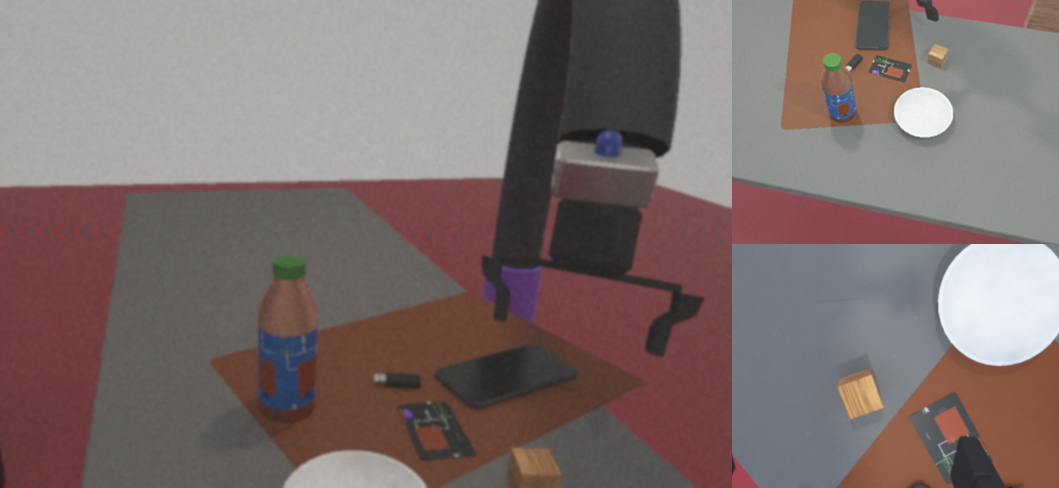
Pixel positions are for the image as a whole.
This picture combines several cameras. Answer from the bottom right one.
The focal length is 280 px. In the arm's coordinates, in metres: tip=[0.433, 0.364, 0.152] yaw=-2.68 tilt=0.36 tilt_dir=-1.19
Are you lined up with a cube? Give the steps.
Cube: pixel (859, 394)
Spot straight below the gripper: (850, 384)
Error right in the picture ≈ 0.009 m
Error up in the picture ≈ -0.009 m
Picture right, in the arm's axes = (cos(yaw), sin(yaw)) = (cos(-2.68), sin(-2.68)) = (-0.895, -0.445)
Picture up, in the arm's axes = (-sin(yaw), cos(yaw)) = (0.445, -0.895)
Move = error right × picture right + error up × picture up = 0.009 × (-0.895, -0.445) + (-0.009) × (0.445, -0.895) = (-0.012, 0.004) m
Target = tip + move = (0.433, 0.364) + (-0.012, 0.004) = (0.421, 0.368) m
Length of the move = √((-0.012)² + 0.004²) = 0.013 m
Lined up (within 0.02 m)? 0.013 < 0.02, so yes
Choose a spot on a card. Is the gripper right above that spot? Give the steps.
Card: pixel (944, 431)
Spot straight below the gripper: (850, 384)
Error right in the picture ≈ 0.097 m
Error up in the picture ≈ -0.055 m
Picture right, in the arm's axes = (cos(yaw), sin(yaw)) = (cos(-2.68), sin(-2.68)) = (-0.895, -0.445)
Picture up, in the arm's axes = (-sin(yaw), cos(yaw)) = (0.445, -0.895)
Move = error right × picture right + error up × picture up = 0.097 × (-0.895, -0.445) + (-0.055) × (0.445, -0.895) = (-0.111, 0.006) m
Target = tip + move = (0.433, 0.364) + (-0.111, 0.006) = (0.322, 0.370) m
Length of the move = √((-0.111)² + 0.006²) = 0.111 m
Lined up (within 0.02 m)? 0.111 ≥ 0.02, so no
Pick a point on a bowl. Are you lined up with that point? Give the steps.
Bowl: pixel (1003, 299)
Spot straight below the gripper: (850, 384)
Error right in the picture ≈ 0.143 m
Error up in the picture ≈ 0.079 m
Picture right, in the arm's axes = (cos(yaw), sin(yaw)) = (cos(-2.68), sin(-2.68)) = (-0.895, -0.445)
Picture up, in the arm's axes = (-sin(yaw), cos(yaw)) = (0.445, -0.895)
Move = error right × picture right + error up × picture up = 0.143 × (-0.895, -0.445) + 0.079 × (0.445, -0.895) = (-0.093, -0.134) m
Target = tip + move = (0.433, 0.364) + (-0.093, -0.134) = (0.340, 0.230) m
Length of the move = √((-0.093)² + (-0.134)²) = 0.163 m
Lined up (within 0.02 m)? 0.163 ≥ 0.02, so no
